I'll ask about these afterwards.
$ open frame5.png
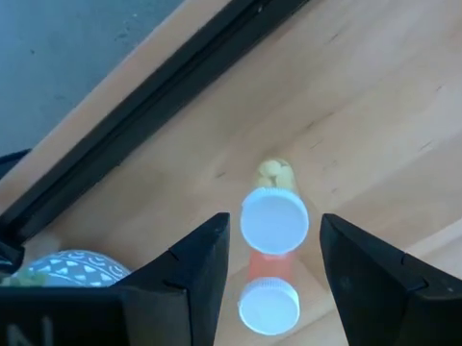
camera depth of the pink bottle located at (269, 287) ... 126 mm.
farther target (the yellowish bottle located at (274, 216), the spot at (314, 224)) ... The spot at (314, 224).
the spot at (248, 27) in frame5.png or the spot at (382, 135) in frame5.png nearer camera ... The spot at (248, 27) in frame5.png.
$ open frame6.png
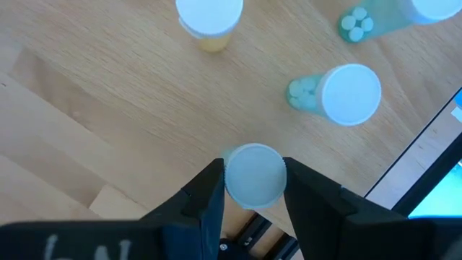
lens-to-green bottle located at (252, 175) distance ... 95 mm.
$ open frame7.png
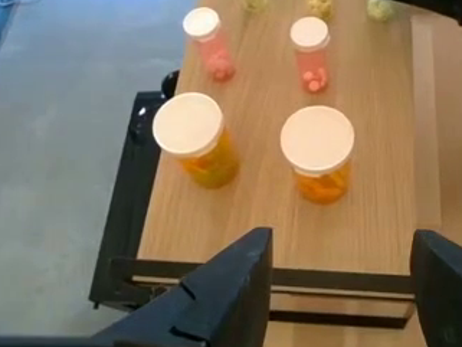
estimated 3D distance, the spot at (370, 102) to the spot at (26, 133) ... 1556 mm.
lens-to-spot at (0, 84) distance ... 1841 mm.
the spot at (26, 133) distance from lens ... 1701 mm.
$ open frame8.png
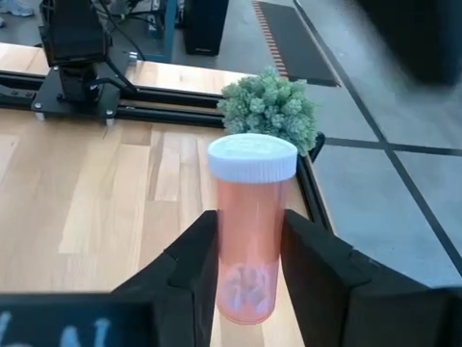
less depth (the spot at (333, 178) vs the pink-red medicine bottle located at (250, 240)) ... The pink-red medicine bottle located at (250, 240).
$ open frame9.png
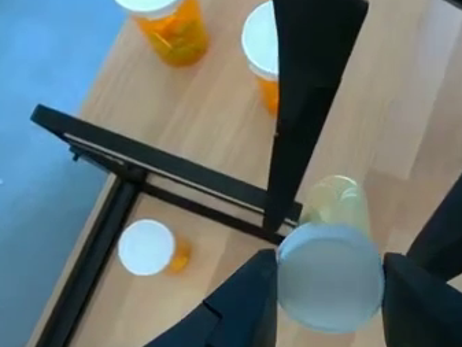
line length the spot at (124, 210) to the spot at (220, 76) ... 185 mm.
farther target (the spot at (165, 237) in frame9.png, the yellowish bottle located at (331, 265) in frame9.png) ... The spot at (165, 237) in frame9.png.
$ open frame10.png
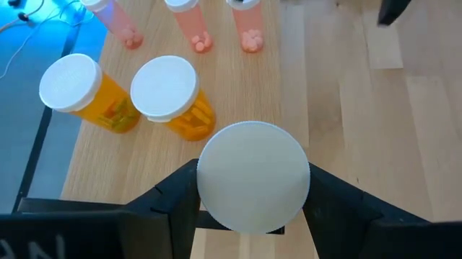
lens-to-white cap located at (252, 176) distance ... 104 mm.
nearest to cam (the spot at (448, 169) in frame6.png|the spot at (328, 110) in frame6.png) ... The spot at (328, 110) in frame6.png.
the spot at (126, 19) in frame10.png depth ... 239 mm.
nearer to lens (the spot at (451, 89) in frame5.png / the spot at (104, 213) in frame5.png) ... The spot at (451, 89) in frame5.png.
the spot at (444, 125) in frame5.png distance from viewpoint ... 153 mm.
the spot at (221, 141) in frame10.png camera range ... 107 mm.
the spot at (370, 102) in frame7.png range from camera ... 368 mm.
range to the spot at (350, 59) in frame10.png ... 369 mm.
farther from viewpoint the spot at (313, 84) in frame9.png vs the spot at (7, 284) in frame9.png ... The spot at (7, 284) in frame9.png.
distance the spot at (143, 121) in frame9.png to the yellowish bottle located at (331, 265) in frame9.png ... 239 mm.
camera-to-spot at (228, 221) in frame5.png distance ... 99 mm.
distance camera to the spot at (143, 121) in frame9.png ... 314 mm.
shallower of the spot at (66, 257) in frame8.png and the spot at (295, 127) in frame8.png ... The spot at (66, 257) in frame8.png.
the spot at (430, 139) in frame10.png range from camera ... 309 mm.
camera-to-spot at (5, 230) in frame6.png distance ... 33 mm.
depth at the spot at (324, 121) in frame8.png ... 2091 mm.
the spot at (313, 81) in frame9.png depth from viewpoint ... 124 mm.
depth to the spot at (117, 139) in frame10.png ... 226 mm.
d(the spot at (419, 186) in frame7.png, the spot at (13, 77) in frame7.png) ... 1732 mm.
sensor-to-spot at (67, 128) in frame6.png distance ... 292 mm.
